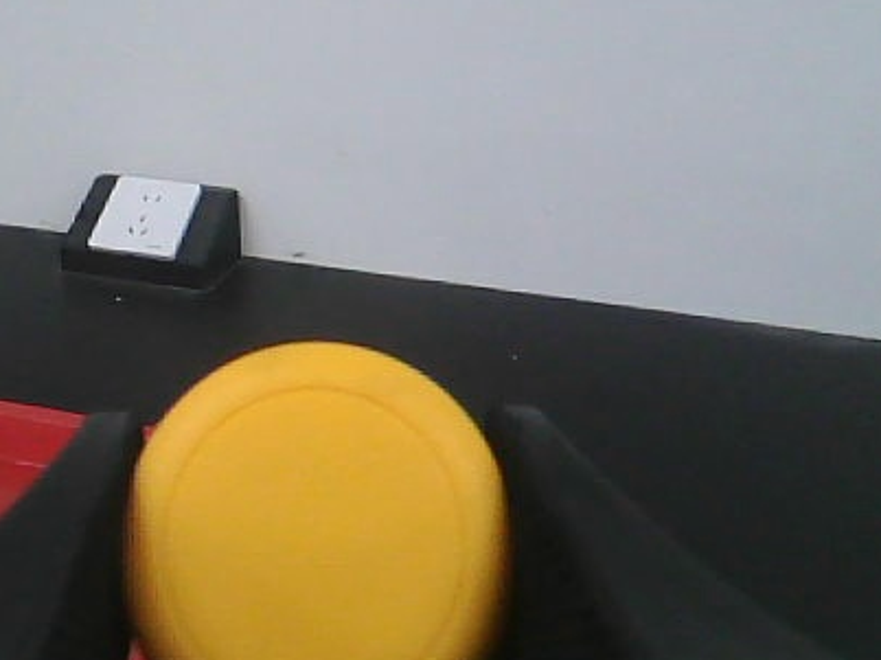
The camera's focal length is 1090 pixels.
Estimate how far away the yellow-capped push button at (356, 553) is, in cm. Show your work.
True span ≈ 3.5 cm
Edge pixels: (126, 553), (509, 553)
Span in pixels = 509 - 126 = 383 px
Distance from the camera = focal length × true span / span in pixels = 1090 × 3.5 / 383 = 10.0 cm
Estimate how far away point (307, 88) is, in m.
0.973
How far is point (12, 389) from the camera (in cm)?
80.6
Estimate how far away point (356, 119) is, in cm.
96.9
